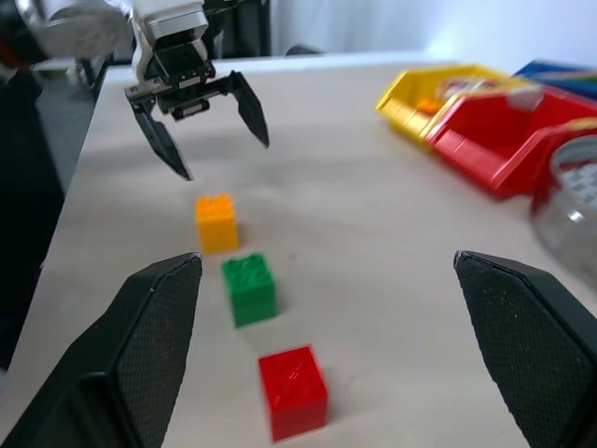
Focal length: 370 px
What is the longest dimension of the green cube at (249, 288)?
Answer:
4.5 centimetres
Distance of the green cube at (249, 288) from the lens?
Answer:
23.3 centimetres
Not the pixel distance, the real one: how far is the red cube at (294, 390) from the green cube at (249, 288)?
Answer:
7.2 centimetres
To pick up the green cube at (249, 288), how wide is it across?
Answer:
3.0 centimetres
